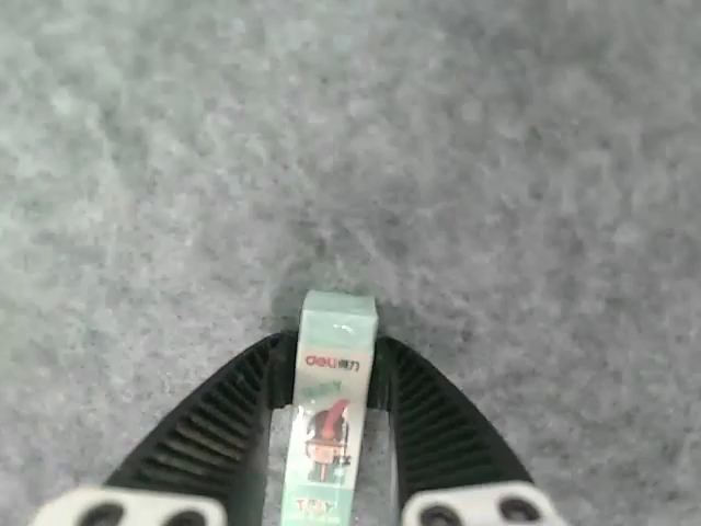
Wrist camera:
Give me the depth of the surface at (x=579, y=19).
10 centimeters
Give me the range from the camera to the mint-green eraser seen at (x=330, y=421).
11 centimeters
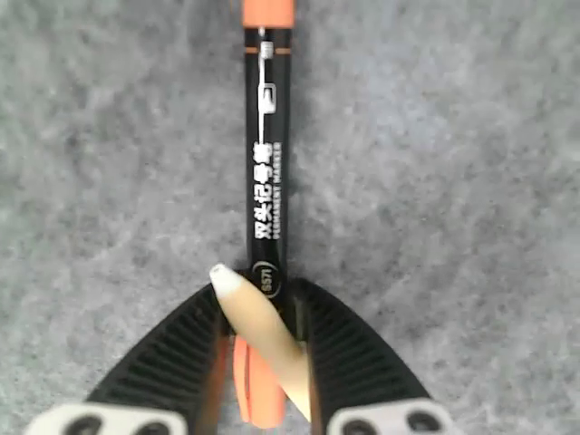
Give me the depth of the cream tapered stick seen at (x=259, y=332).
11 centimeters
Give me the range from the camera to the surface at (x=492, y=125).
10 centimeters
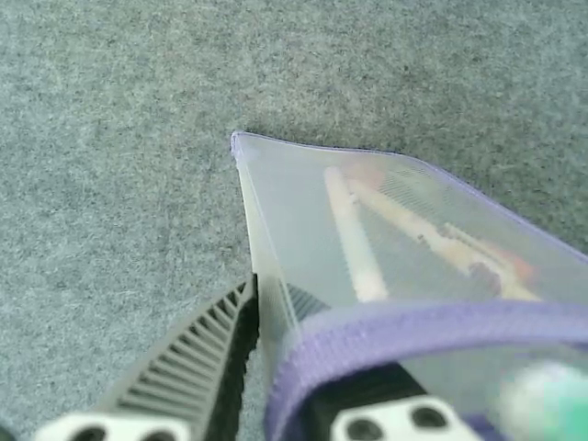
Give me the depth of the surface at (x=344, y=158).
28 centimeters
Give me the range from the camera to the surface at (x=580, y=114).
30 centimeters
